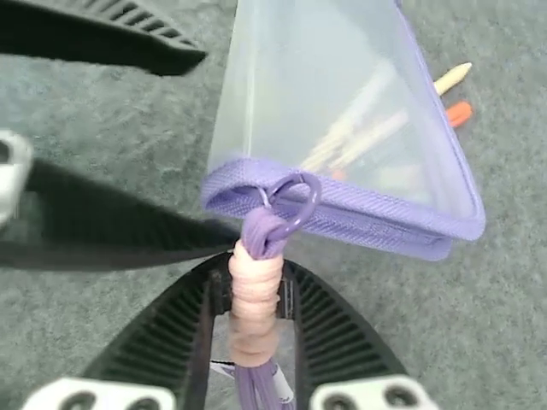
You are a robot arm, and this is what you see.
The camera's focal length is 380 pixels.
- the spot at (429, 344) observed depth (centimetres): 29
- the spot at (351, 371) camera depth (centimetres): 8
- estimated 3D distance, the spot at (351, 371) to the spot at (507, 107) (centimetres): 31
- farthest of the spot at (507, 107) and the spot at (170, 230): spot at (507, 107)
